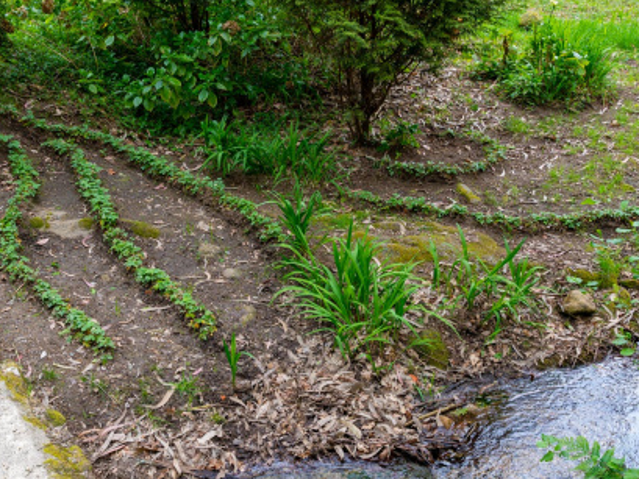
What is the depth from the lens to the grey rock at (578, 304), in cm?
429.7
